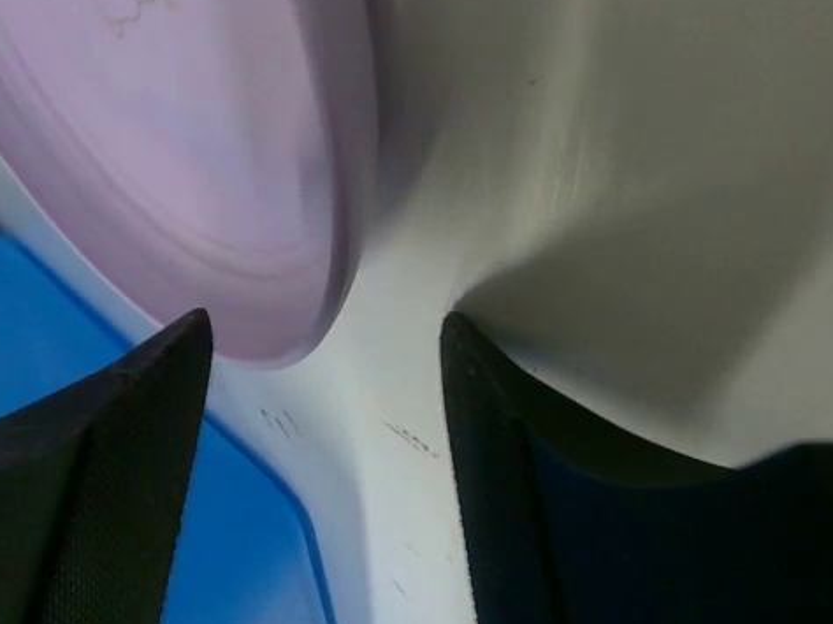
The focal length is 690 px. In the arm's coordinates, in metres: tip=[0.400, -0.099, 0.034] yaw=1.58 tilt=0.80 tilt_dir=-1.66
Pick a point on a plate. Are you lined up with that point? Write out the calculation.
Plate: pixel (129, 46)
Where the gripper would land if it went straight down: (379, 283)
Error right in the picture: about -0.085 m
Error up in the picture: about 0.028 m
Picture right, in the arm's axes = (cos(yaw), sin(yaw)) = (cos(1.58), sin(1.58)) = (-0.009, 1.000)
Picture up, in the arm's axes = (-sin(yaw), cos(yaw)) = (-1.000, -0.009)
Move = error right * picture right + error up * picture up = -0.085 * (-0.009, 1.000) + 0.028 * (-1.000, -0.009) = (-0.027, -0.085) m
New position = tip + move = (0.400, -0.099) + (-0.027, -0.085) = (0.373, -0.184) m
Length of the move = sqrt((-0.027)^2 + (-0.085)^2) = 0.089 m
Lined up (within 0.02 m)? 0.089 >= 0.02, so no
